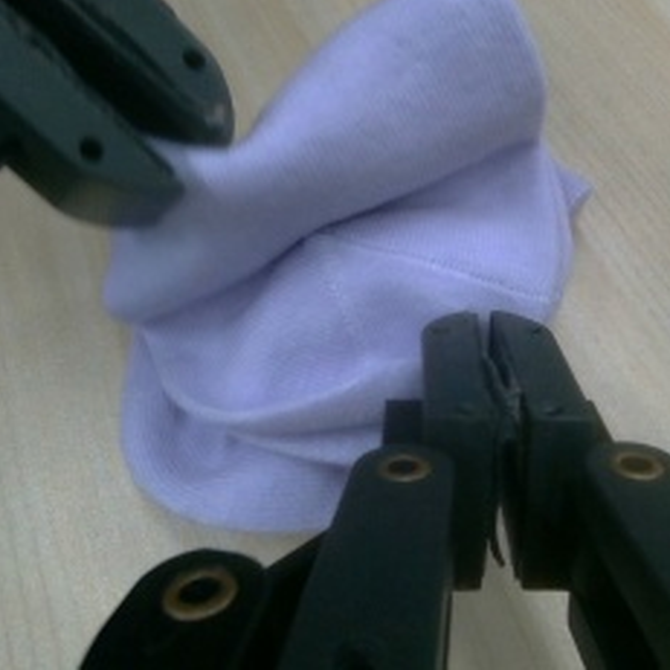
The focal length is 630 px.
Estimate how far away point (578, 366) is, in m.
0.124
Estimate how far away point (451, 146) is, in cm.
8.6
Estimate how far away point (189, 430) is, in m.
0.120
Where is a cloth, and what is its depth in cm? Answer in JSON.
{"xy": [390, 247], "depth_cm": 9.5}
